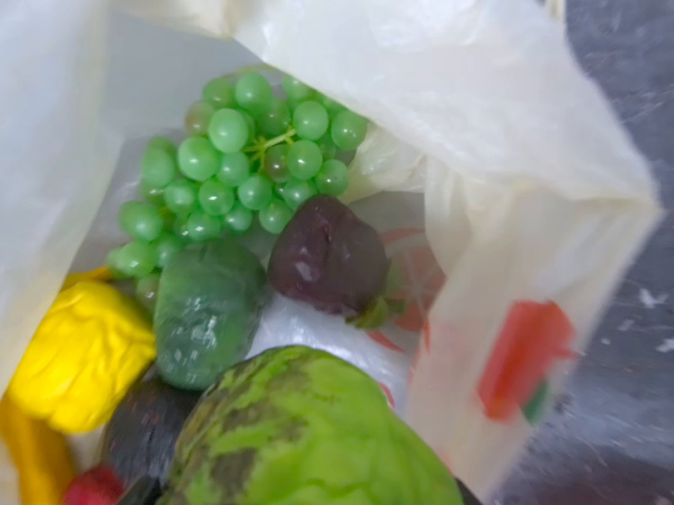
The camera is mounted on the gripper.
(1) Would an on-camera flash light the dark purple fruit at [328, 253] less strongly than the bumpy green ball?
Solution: Yes.
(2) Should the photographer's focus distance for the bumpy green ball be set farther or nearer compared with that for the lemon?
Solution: Nearer.
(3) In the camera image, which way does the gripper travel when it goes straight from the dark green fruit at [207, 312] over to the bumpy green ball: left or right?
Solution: Right.
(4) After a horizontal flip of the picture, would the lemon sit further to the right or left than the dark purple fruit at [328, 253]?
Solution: Right.
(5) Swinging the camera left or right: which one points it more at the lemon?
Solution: Left.
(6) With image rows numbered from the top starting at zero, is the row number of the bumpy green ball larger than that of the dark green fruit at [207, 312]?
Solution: Yes.
